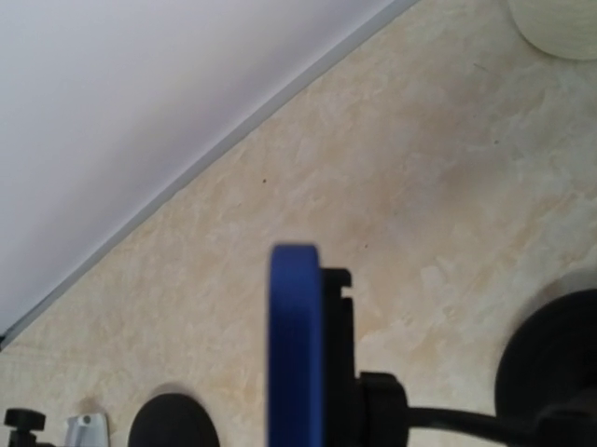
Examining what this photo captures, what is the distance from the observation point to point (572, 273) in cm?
24.2

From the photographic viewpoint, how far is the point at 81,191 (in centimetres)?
48.5

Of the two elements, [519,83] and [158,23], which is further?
[158,23]

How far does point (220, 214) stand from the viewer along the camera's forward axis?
430 mm

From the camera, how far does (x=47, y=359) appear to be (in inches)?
22.54

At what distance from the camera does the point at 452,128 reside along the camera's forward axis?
31.0 cm

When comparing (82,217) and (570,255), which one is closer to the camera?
(570,255)

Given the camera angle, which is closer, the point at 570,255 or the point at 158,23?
the point at 570,255

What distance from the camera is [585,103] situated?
0.848 feet

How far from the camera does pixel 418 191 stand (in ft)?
1.034

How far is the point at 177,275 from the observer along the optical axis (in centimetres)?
44.5

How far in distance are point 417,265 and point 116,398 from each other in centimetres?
34.4

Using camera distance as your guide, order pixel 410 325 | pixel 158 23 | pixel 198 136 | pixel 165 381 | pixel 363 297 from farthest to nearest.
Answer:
pixel 198 136
pixel 165 381
pixel 158 23
pixel 363 297
pixel 410 325

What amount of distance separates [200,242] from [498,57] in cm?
29.6

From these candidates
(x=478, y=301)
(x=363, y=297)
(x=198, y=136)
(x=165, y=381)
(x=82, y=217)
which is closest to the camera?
(x=478, y=301)

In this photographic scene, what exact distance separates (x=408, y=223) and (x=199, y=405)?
0.753 ft

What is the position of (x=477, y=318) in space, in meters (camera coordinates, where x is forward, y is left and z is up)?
(0.270, -0.109, -0.056)

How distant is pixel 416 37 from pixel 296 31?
4.12 inches

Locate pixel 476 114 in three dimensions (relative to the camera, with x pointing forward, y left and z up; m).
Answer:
(0.302, -0.122, 0.074)

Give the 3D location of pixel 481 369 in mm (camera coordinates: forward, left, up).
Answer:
(260, -109, -85)

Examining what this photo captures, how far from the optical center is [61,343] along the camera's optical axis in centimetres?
55.7

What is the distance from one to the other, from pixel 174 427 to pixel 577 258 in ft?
1.076

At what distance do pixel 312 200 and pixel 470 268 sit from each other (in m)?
0.137
